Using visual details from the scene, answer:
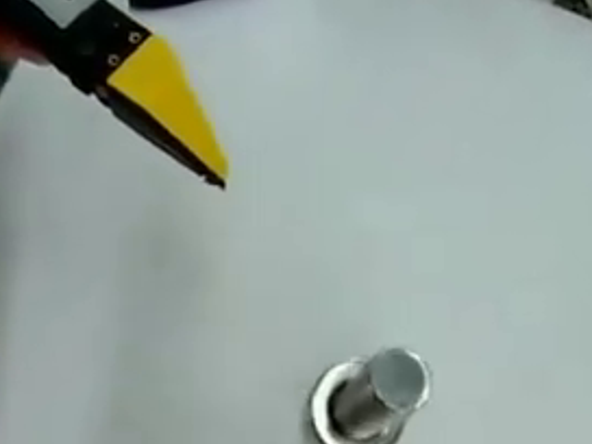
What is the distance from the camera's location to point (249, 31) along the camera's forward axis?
300mm

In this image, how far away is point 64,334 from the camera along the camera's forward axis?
0.578ft

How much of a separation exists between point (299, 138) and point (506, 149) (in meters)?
0.125

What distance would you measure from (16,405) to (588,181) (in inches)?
13.35

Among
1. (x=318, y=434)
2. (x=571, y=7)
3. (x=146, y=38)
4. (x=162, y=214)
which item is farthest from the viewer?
(x=571, y=7)

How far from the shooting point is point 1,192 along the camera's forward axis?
216 mm

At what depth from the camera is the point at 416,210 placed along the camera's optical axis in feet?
0.740

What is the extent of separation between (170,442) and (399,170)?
17.1 centimetres

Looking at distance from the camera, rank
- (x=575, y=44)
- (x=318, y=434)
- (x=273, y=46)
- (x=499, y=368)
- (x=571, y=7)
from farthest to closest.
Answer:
(x=571, y=7) > (x=575, y=44) > (x=273, y=46) > (x=499, y=368) > (x=318, y=434)

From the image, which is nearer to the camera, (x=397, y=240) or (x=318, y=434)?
(x=318, y=434)

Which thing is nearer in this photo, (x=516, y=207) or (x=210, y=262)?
(x=210, y=262)

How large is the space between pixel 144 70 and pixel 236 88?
145 mm

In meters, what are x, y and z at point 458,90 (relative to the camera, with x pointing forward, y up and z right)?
(0.285, 0.091, 0.105)

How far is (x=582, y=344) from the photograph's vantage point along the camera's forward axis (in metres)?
0.195

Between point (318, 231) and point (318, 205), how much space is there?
0.015 metres

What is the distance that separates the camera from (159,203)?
0.215 meters

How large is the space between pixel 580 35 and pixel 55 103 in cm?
45.9

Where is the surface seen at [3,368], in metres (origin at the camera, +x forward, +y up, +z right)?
(0.165, -0.057, -0.127)

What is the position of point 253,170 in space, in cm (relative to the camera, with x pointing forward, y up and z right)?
(23.0, 2.6, -2.1)

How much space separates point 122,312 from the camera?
7.24 inches

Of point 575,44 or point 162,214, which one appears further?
point 575,44

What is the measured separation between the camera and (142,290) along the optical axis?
0.623ft

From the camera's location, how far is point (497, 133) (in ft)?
0.873
